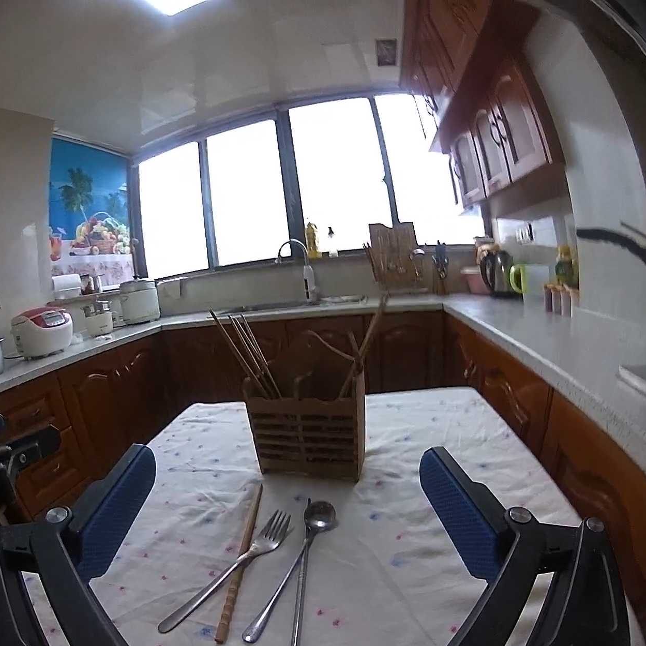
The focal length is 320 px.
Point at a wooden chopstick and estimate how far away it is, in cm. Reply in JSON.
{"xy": [237, 580], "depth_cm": 24.5}
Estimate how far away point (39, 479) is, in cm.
85.4
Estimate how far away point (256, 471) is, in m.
0.43
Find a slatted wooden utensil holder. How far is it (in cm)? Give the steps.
Pixel: (311, 437)
Opposite edges: (252, 433), (364, 426)
Apparent size = sqrt((364 - 252)^2 + (433 - 426)^2) = 112 px
Physical size: about 14.8 cm
Depth = focal length * physical size / apparent size = 320 * 14.8 / 112 = 42.3 cm
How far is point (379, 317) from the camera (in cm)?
39.6
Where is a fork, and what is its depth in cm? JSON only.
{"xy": [274, 533], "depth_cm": 30.7}
